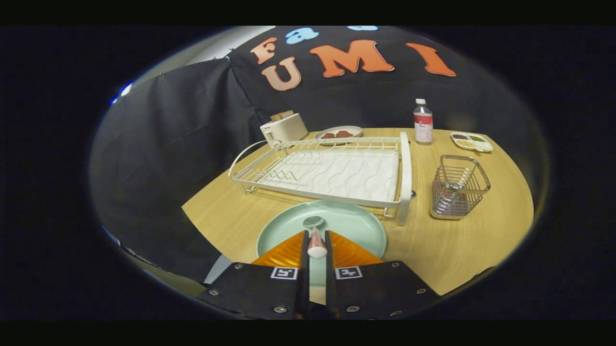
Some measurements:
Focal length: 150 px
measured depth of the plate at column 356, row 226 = 0.24 m
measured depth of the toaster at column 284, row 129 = 0.65 m
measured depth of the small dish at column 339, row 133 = 0.57 m
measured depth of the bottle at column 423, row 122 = 0.34 m
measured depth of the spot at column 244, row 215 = 0.36 m
